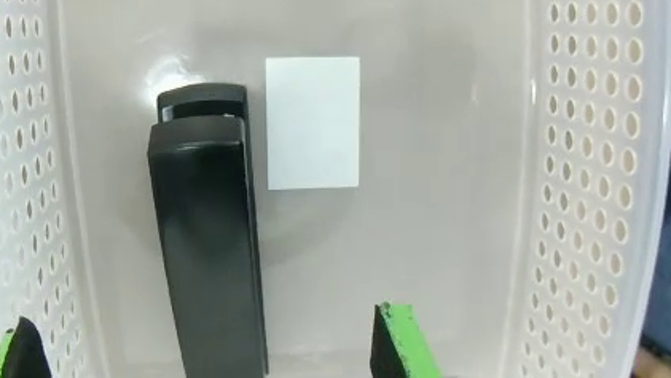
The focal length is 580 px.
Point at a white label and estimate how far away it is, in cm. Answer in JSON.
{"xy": [314, 93], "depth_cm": 21.2}
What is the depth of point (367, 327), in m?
0.24
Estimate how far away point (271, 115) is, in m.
0.21
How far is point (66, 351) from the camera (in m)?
0.20
